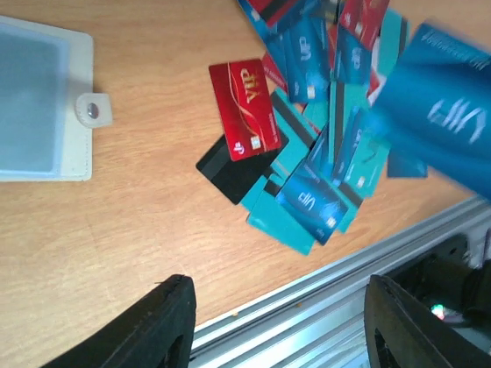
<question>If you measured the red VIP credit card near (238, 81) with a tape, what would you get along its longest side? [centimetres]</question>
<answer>8 centimeters</answer>
